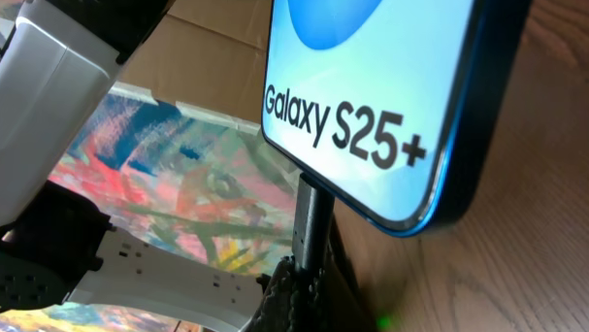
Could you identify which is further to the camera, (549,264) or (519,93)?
(519,93)

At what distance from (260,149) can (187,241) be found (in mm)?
474

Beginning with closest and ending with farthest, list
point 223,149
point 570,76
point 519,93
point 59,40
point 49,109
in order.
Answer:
point 59,40, point 49,109, point 570,76, point 519,93, point 223,149

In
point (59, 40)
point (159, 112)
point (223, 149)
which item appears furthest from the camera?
point (223, 149)

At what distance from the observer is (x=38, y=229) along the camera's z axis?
266 mm

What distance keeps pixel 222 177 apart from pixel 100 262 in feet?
2.332

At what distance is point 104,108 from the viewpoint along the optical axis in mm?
812

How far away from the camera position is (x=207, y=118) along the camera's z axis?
859 millimetres

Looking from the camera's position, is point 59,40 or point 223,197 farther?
point 223,197

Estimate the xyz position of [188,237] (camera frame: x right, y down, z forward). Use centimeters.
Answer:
(-38.2, 25.8, 113.9)

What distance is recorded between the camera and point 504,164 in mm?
306

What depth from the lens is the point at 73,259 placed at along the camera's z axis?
0.902 feet

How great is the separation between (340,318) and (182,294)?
12.01 inches

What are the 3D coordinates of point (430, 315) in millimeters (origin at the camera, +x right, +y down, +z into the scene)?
(150, 166, 344)

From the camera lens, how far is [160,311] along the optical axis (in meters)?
0.315

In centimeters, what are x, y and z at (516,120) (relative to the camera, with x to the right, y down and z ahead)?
(21.7, -4.4, 30.4)

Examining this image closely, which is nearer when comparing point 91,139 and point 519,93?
point 519,93

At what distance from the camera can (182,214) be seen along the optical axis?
1068mm

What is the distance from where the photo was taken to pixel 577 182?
24.6 cm

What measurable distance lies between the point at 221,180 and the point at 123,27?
838mm

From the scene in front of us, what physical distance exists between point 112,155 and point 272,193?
0.492 m

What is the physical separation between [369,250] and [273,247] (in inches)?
31.89

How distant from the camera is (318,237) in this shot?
84 mm
